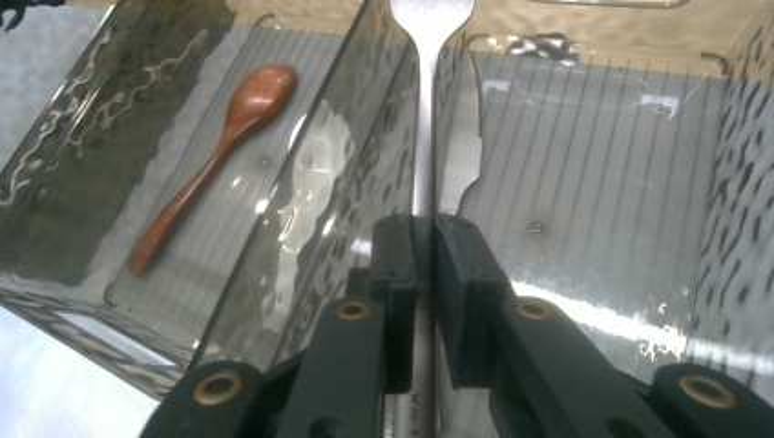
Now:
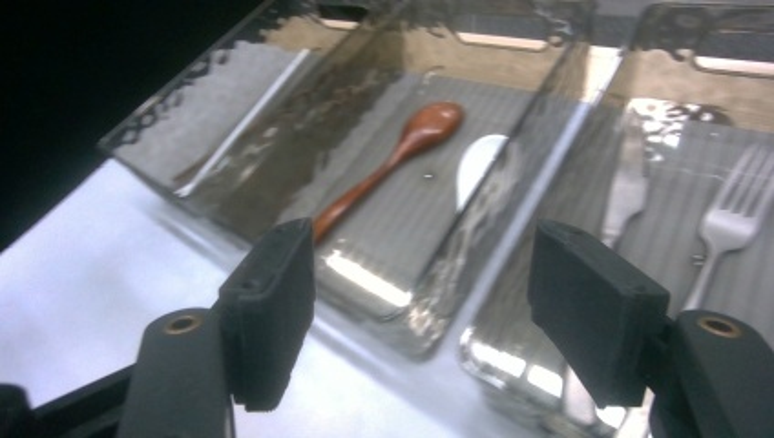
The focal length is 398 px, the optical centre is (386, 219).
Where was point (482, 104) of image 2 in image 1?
[316, 61]
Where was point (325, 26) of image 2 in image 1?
out of view
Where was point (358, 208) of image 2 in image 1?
[191, 214]
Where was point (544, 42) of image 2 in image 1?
out of view
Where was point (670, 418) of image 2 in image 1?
on the gripper
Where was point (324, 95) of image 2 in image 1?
[112, 84]
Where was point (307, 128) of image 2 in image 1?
[100, 131]
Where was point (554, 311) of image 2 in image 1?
on the gripper
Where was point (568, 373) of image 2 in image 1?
hidden
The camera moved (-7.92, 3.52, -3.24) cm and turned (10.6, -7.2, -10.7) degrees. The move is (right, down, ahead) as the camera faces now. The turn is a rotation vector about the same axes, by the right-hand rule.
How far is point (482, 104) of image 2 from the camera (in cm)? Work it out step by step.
Match in image 1: (316, 61)
Lens distortion: small
Without the rotation = (316, 61) rotated by (-10.6, 7.2, 10.7) degrees = (391, 137)
Shift in x = 391 − 482 = -91 px
Pixels from centre = 391 − 386 = 5 px
Depth = (focal length × move right − pixels from centre × move ahead) / shift = (398 × (-7.92) − 5 × (-3.24)) / (-91) = (-3152.16 − (-16.2)) / (-91) = -3135.96 / (-91) = 34.5 cm
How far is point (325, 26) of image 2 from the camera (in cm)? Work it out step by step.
Match in image 1: out of view, so can't triangulate
Depth ≈ 45.5 cm
